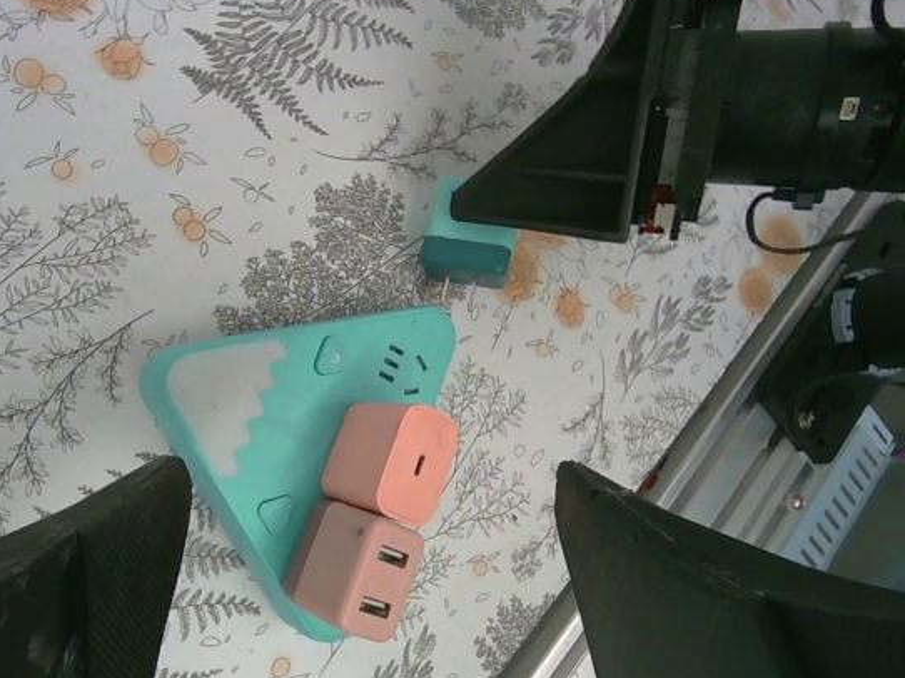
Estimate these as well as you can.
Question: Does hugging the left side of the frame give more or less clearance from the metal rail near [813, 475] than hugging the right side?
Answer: more

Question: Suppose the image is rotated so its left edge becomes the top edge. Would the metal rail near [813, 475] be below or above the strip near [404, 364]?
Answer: below

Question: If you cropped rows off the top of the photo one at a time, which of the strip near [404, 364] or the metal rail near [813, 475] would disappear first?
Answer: the strip

